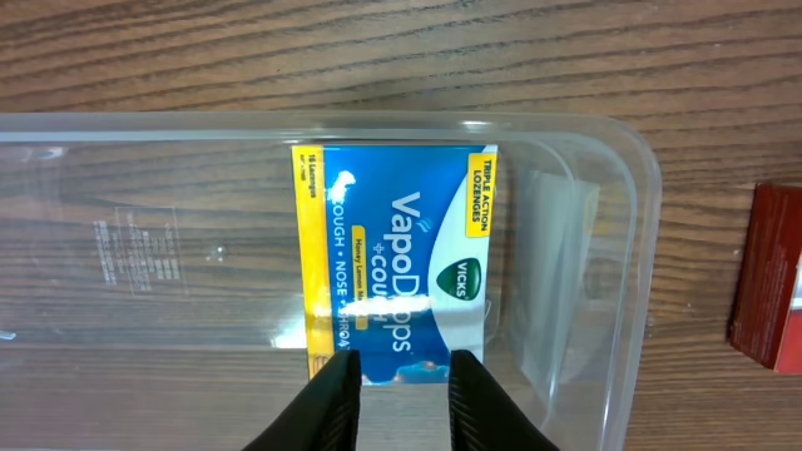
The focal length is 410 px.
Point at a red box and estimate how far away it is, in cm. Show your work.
Position in the image: (766, 276)
Endpoints: (764, 183), (764, 366)
Apparent size = 366 - 183 = 183 px
Physical size ≈ 8.8 cm
Depth = focal length × physical size / apparent size = 410 × 8.8 / 183 = 19.7 cm
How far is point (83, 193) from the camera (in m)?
0.20
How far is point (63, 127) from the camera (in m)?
0.19
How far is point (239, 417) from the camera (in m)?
0.23
